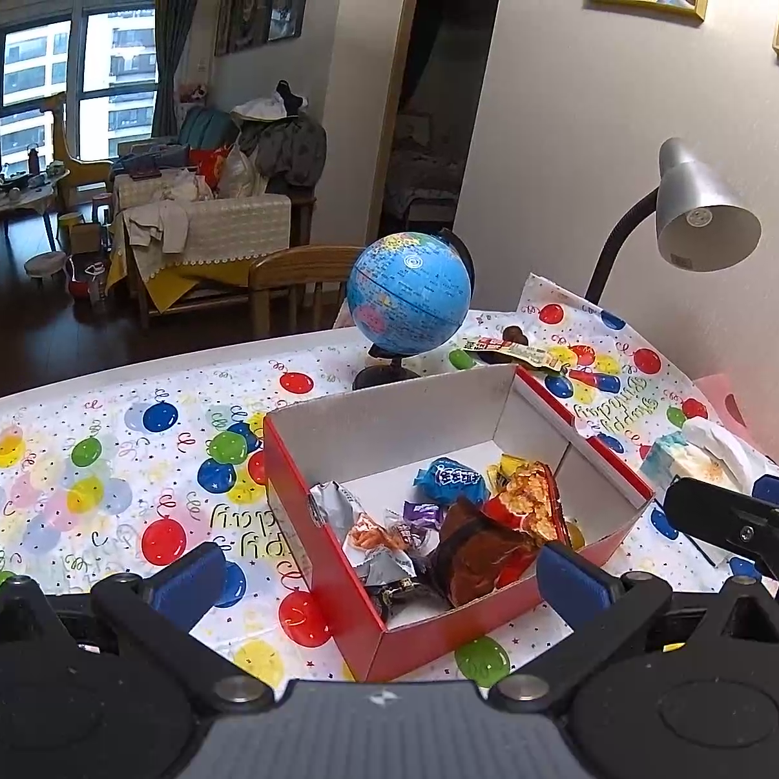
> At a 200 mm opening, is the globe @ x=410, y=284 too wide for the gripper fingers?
No
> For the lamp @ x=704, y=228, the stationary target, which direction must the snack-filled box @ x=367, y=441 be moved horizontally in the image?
Right
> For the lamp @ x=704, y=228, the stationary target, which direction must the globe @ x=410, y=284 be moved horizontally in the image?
Right
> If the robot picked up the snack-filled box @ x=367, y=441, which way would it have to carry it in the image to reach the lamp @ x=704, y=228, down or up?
Up
